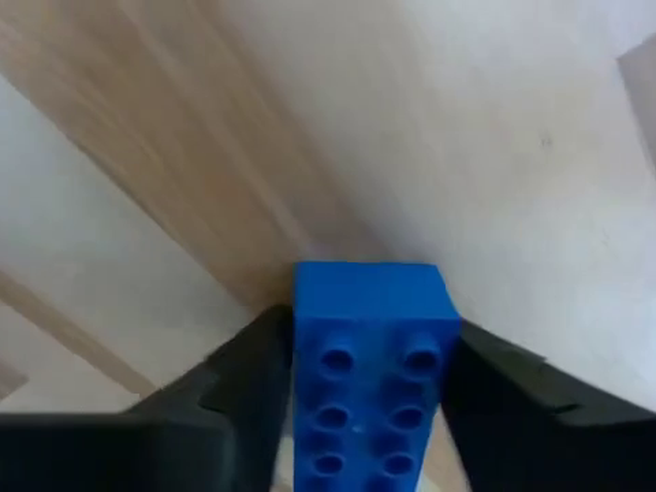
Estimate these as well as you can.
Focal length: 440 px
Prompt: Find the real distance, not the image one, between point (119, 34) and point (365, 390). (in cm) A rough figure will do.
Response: The distance of point (119, 34) from point (365, 390) is about 8 centimetres.

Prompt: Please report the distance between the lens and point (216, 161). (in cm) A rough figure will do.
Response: The distance from the camera to point (216, 161) is 8 centimetres.

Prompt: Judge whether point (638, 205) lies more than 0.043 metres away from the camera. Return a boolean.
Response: true

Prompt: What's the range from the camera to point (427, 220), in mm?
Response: The distance from the camera to point (427, 220) is 88 millimetres.

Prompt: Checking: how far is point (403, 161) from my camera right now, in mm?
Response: The z-distance from the camera to point (403, 161) is 82 millimetres.

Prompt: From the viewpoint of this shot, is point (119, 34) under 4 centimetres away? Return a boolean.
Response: false

